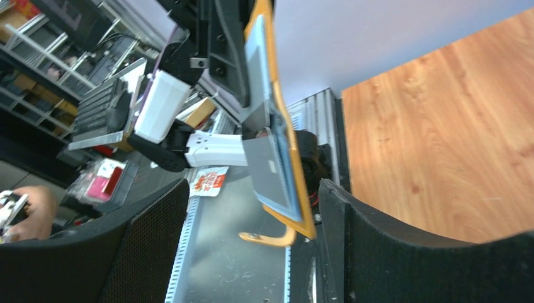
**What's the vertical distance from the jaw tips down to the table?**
about 38.3 cm

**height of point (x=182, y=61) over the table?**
about 39.4 cm

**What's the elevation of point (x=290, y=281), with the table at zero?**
about 0.0 cm

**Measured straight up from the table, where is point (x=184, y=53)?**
about 40.1 cm

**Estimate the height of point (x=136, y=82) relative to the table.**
about 36.8 cm

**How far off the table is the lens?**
about 47.9 cm

